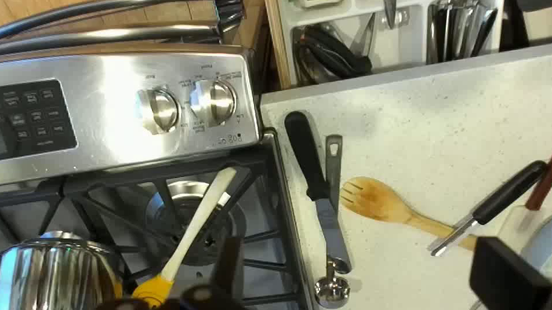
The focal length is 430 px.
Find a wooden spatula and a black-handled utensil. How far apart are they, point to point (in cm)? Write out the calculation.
Wooden spatula: pixel (369, 197), depth: about 59.7 cm
Black-handled utensil: pixel (518, 184), depth: about 56.8 cm
Gap across the image: about 19.4 cm
Depth gap = 59.7 - 56.8 = 2.9 cm
Straight-line distance = sqrt(gap across the image^2 + depth gap^2) = sqrt(19.4^2 + 2.9^2) = 19.6 cm
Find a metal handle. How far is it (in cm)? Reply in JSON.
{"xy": [170, 31], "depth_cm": 49.5}
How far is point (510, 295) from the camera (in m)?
0.134
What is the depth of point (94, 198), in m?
0.589
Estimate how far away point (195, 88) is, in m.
0.490
